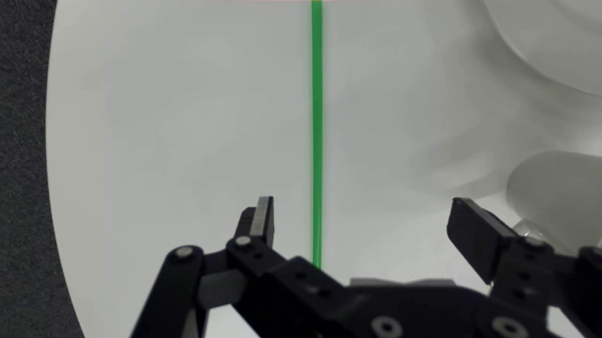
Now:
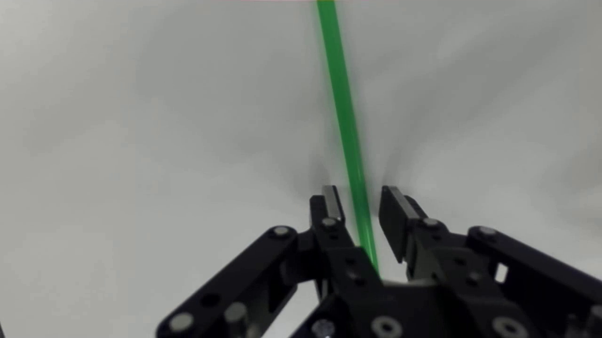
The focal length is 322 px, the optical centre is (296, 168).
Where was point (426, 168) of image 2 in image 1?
[340, 147]
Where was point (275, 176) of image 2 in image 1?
[249, 141]
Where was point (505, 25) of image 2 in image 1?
[388, 68]
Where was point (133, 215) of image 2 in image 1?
[156, 157]
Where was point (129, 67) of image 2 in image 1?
[167, 63]
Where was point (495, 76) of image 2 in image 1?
[381, 97]
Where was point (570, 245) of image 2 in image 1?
[421, 203]
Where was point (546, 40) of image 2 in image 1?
[410, 80]
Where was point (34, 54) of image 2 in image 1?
[108, 48]
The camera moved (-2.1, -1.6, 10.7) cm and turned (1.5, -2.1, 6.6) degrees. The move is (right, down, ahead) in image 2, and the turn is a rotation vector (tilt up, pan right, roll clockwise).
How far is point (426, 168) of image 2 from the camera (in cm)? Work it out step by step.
Same point in image 1: (340, 147)
Lens distortion: small
Corrected for the turn = (340, 147) rotated by (-1.5, 2.1, -6.6) degrees = (350, 150)
Shift in x = 350 - 426 = -76 px
Pixels from centre = 350 - 296 = 54 px
Depth = (focal length * move right - pixels from centre * move ahead) / shift = (322 * (-2.1) - 54 * 10.7) / (-76) = (-676.2 - 577.8) / (-76) = -1254 / (-76) = 16.5 cm
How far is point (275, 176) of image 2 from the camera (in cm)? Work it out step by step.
Same point in image 1: (249, 141)
Lens distortion: small
Corrected for the turn = (249, 141) rotated by (-1.5, 2.1, -6.6) degrees = (259, 154)
Shift in y = 154 - 176 = -22 px
Pixels from centre = 154 - 168 = -14 px
Depth = (focal length * move down - pixels from centre * move ahead) / shift = (322 * (-1.6) - (-14) * 10.7) / (-22) = (-515.2 - (-149.8)) / (-22) = -365.4 / (-22) = 16.6 cm
